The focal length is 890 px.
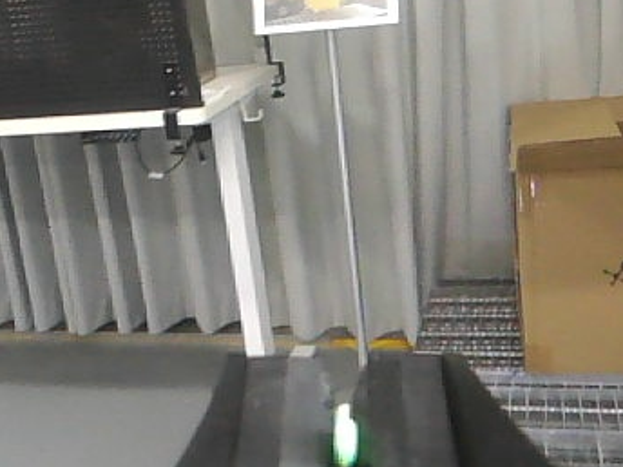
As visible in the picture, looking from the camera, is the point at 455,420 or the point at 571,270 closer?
the point at 455,420

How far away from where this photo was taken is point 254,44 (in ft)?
7.296

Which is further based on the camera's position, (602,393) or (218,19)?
(218,19)

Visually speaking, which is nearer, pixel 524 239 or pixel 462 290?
pixel 524 239

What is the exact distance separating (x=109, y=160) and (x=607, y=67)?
1.372m

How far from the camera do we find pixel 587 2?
7.126 feet

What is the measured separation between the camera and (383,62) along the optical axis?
2.239 meters

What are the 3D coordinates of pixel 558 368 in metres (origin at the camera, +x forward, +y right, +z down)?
(1.836, 0.504, 0.275)

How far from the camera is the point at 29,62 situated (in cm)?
177.4

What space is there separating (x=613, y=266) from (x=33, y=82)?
119.3 centimetres

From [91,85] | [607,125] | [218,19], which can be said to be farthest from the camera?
[218,19]

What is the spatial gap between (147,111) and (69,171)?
3.081ft

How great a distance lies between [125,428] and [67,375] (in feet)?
1.243

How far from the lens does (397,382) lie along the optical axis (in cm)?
10.3

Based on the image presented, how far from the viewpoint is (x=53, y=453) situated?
7.189 feet

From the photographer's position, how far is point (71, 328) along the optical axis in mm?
2778

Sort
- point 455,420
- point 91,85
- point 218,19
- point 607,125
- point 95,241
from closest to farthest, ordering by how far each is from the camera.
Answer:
1. point 455,420
2. point 91,85
3. point 607,125
4. point 218,19
5. point 95,241

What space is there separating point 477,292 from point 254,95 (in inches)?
30.31

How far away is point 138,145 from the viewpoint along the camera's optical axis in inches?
97.92

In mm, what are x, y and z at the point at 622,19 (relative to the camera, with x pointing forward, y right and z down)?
(2168, 764, -529)

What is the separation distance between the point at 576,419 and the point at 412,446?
1.792 meters

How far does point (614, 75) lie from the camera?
2227 millimetres

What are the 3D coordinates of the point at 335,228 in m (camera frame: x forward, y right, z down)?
(2.458, 0.067, -0.012)
